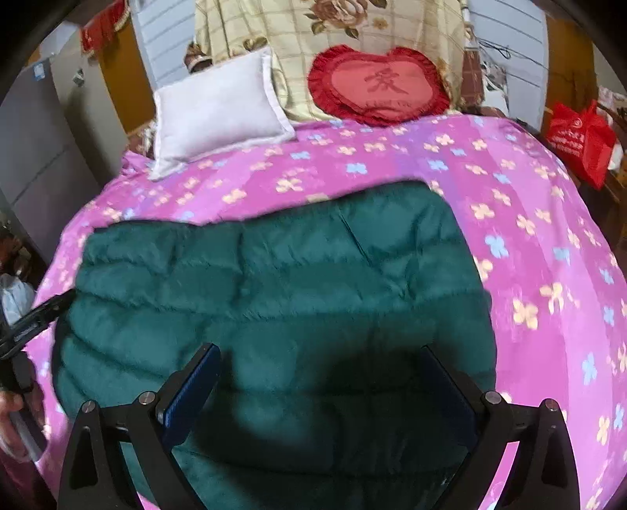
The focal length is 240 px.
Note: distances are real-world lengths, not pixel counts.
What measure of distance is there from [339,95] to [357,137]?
0.829ft

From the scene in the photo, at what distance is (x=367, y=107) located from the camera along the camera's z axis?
0.59 metres

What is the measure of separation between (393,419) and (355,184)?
0.33 meters

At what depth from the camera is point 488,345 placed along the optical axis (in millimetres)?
104

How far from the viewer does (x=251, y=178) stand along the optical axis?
1.353ft

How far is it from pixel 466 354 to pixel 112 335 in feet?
0.75

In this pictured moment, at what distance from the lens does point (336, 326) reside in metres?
0.13

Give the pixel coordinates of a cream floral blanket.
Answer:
[313,23]

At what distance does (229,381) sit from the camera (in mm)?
117

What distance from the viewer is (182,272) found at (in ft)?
0.53

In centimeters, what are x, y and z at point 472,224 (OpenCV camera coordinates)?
(21.0, -7.3, 26.9)

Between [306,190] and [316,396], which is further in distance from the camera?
[306,190]

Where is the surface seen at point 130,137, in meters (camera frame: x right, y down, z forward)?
(-1.066, -0.812, 0.898)

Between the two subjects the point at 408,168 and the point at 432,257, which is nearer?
the point at 432,257

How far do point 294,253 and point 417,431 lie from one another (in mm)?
132

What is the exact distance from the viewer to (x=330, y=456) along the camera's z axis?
0.09 m

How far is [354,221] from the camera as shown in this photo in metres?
0.16

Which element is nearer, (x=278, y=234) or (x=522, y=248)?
(x=278, y=234)
